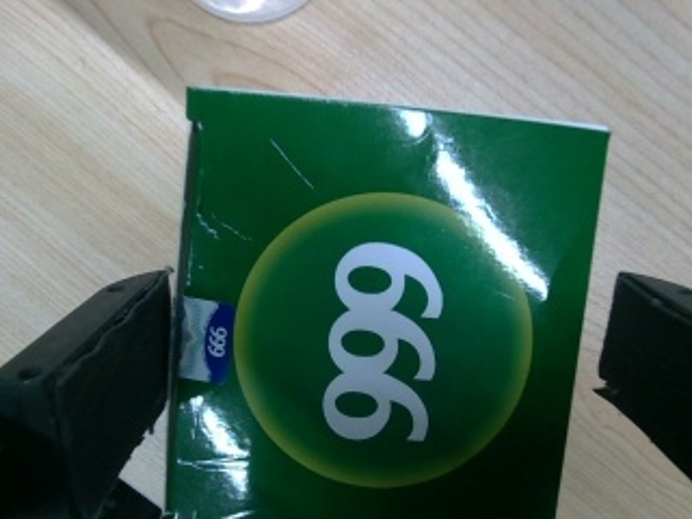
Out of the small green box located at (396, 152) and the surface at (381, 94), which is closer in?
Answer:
small green box located at (396, 152)
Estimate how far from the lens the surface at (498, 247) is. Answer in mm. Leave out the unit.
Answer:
83
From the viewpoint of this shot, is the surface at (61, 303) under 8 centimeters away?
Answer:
Nope.
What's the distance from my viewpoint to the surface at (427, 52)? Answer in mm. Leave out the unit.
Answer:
155
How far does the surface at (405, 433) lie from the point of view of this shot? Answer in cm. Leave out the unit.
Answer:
8.6
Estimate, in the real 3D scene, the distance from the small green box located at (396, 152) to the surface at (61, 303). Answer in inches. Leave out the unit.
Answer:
5.4
